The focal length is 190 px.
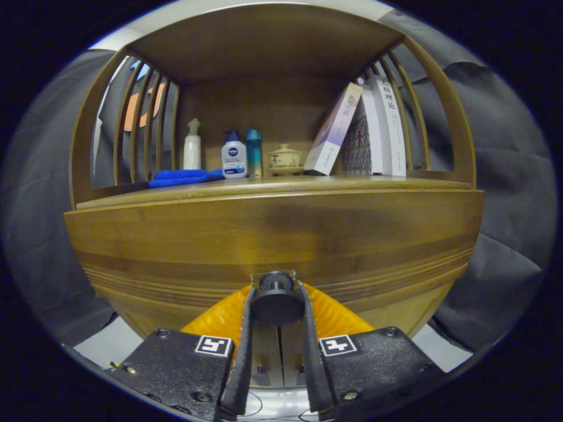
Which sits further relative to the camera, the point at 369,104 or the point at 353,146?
the point at 353,146

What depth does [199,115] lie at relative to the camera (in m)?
0.427

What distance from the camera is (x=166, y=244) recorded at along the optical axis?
0.145 m

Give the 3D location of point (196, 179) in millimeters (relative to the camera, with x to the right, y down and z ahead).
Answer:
(-161, -70, 329)

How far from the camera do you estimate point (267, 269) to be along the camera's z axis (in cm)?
15.4

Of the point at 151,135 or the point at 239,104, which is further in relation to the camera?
the point at 239,104

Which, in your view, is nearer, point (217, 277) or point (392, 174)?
point (217, 277)

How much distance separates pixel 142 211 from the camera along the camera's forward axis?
0.137 metres

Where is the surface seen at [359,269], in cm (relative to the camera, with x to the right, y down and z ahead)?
(7.4, 6.3, 15.9)

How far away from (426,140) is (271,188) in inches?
11.61

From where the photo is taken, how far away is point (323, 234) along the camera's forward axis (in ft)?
0.488

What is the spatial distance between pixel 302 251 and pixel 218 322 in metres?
0.091

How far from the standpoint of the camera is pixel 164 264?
150mm

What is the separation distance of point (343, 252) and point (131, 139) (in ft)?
1.325

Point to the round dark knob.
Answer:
(276,291)

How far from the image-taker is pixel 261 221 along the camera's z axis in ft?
0.472

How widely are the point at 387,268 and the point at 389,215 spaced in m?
0.064

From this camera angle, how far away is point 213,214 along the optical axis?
141 mm

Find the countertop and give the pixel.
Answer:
(369,183)
